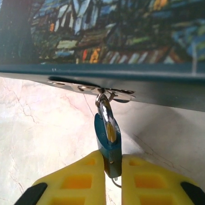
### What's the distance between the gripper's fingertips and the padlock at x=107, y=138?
0.021 metres

